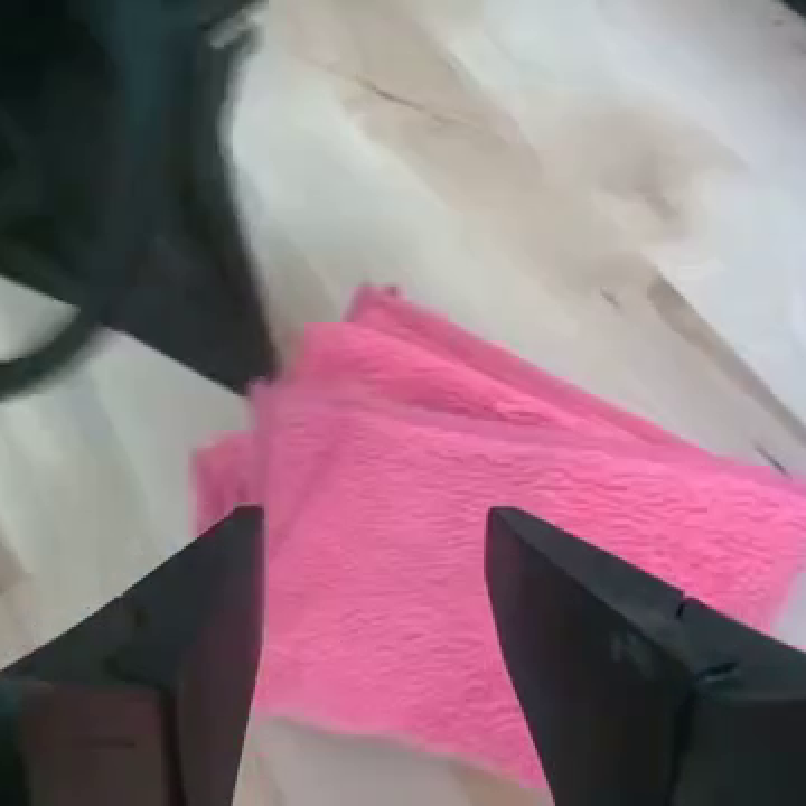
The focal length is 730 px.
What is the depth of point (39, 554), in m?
0.241
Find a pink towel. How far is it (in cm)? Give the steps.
Pixel: (417, 433)
Edge pixels: (395, 738), (560, 381)
Size in pixels = sqrt((560 - 395)^2 + (738 - 381)^2) = 393 px
Real size ≈ 10.7 cm
Depth = focal length * real size / size in pixels = 730 * 10.7 / 393 = 19.9 cm
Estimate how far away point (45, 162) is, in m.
0.126
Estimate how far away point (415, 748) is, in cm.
19.4
